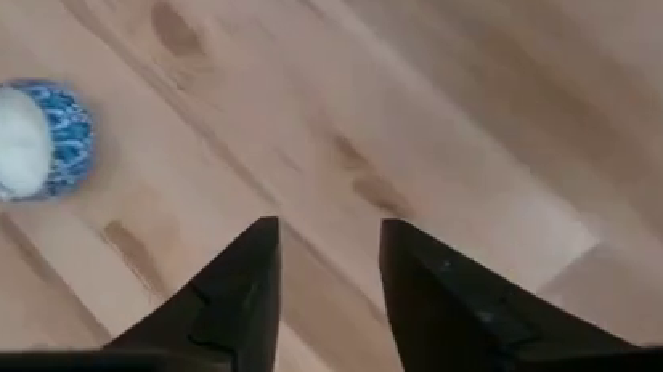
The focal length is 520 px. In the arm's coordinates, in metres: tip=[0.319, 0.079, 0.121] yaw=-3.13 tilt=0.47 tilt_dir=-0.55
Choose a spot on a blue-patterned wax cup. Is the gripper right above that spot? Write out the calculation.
Blue-patterned wax cup: at (71, 125)
Going straight down, the gripper lands at: (430, 160)
Offset right in the picture ~ -0.169 m
Offset up in the picture ~ 0.013 m
Picture right, in the arm's axes = (cos(yaw), sin(yaw)) = (cos(-3.13), sin(-3.13)) = (-1.000, -0.012)
Picture up, in the arm's axes = (-sin(yaw), cos(yaw)) = (0.012, -1.000)
Move = offset right * picture right + offset up * picture up = -0.169 * (-1.000, -0.012) + 0.013 * (0.012, -1.000) = (0.169, -0.011) m
Goal = tip + move = (0.319, 0.079) + (0.169, -0.011) = (0.488, 0.068) m
Distance to move = sqrt(0.169**2 + (-0.011)**2) = 0.169 m
Lined up (within 0.02 m)? 0.169 >= 0.02, so no
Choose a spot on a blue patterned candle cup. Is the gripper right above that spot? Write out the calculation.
Blue patterned candle cup: at (28, 122)
Going straight down, the gripper lands at: (430, 160)
Offset right in the picture ~ -0.186 m
Offset up in the picture ~ 0.015 m
Picture right, in the arm's axes = (cos(yaw), sin(yaw)) = (cos(-3.13), sin(-3.13)) = (-1.000, -0.012)
Picture up, in the arm's axes = (-sin(yaw), cos(yaw)) = (0.012, -1.000)
Move = offset right * picture right + offset up * picture up = -0.186 * (-1.000, -0.012) + 0.015 * (0.012, -1.000) = (0.186, -0.013) m
Goal = tip + move = (0.319, 0.079) + (0.186, -0.013) = (0.505, 0.066) m
Distance to move = sqrt(0.186**2 + (-0.013)**2) = 0.186 m
Lined up (within 0.02 m)? 0.186 >= 0.02, so no
